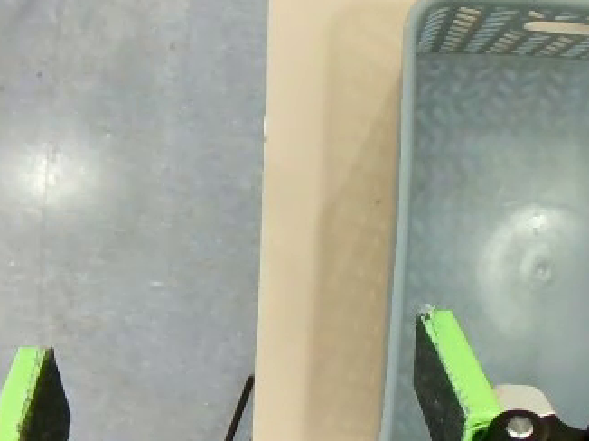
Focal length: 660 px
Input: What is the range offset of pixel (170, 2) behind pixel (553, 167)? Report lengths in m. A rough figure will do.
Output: 0.9 meters
